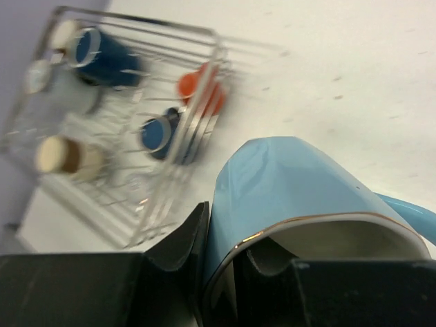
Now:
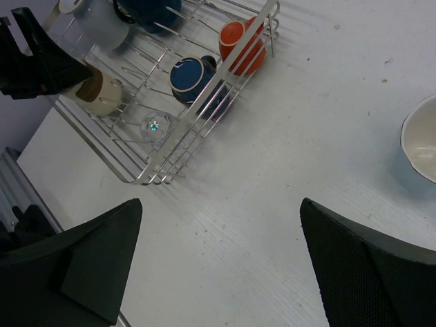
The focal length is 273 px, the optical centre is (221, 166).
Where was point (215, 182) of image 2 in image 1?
hidden
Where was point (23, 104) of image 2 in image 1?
[12, 182]
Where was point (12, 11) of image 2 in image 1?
out of view
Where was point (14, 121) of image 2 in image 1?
[6, 200]
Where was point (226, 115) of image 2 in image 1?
[203, 157]
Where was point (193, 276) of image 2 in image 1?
hidden
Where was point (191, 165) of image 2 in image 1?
[179, 211]
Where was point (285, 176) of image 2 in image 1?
hidden
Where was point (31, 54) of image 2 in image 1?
moved
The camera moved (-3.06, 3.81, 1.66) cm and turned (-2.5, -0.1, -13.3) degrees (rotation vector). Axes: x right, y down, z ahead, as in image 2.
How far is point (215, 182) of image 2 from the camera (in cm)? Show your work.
Match in image 1: hidden, so can't triangulate
Estimated depth ≈ 40.5 cm
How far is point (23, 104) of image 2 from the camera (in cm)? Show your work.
Match in image 1: (12, 182)
Lens distortion: small
Without the rotation = (12, 182) rotated by (2.5, 0.1, 13.3) degrees = (16, 122)
Parallax in y = 122 - 104 = 18 px
Pixels from centre = 122 - 166 = -44 px
Depth = (focal length * move down - pixels from centre * move ahead) / parallax = (273 * 3.81 - (-44) * 1.66) / 18 = (1040.13 - (-73.04)) / 18 = 1113.17 / 18 = 61.8 cm
